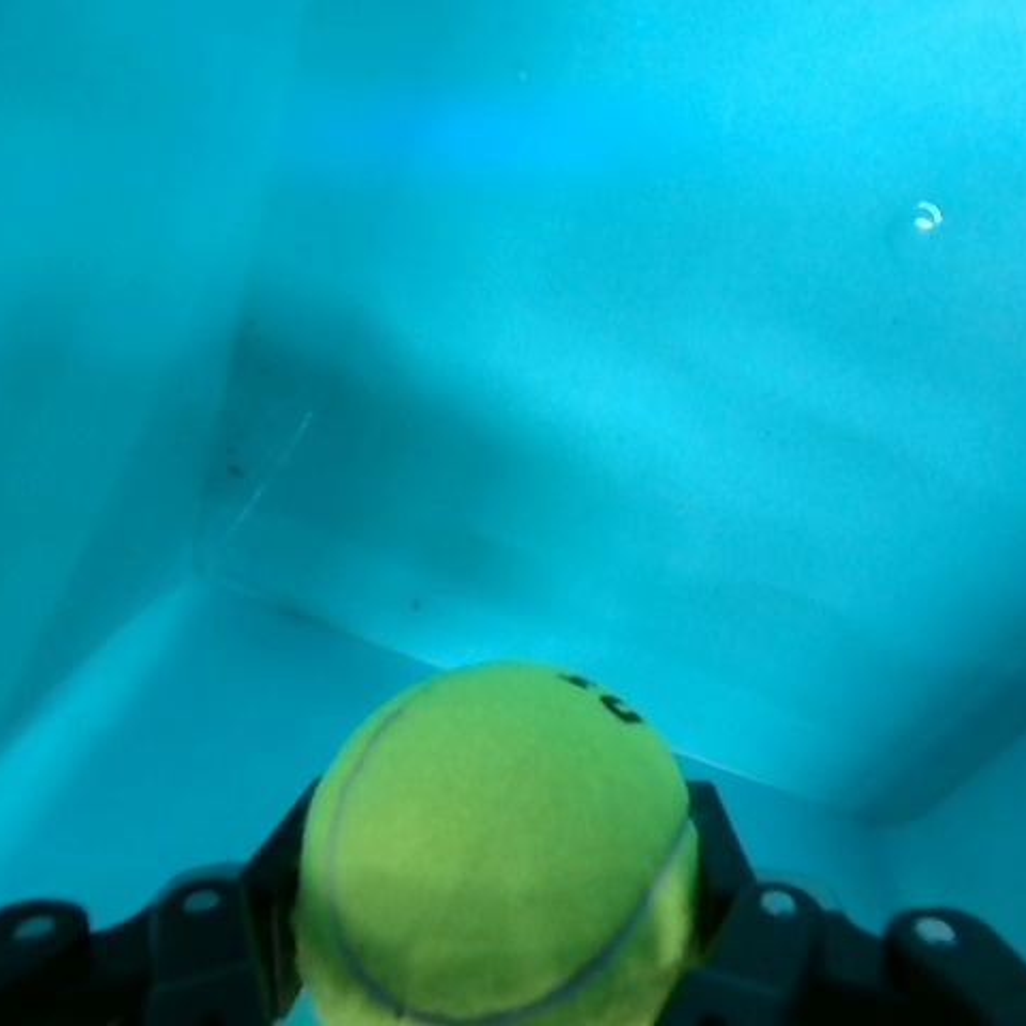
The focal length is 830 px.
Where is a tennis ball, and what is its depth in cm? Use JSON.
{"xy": [499, 866], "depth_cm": 10.8}
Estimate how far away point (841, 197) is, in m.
0.146
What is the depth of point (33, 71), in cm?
9.0
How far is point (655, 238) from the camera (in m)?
0.153
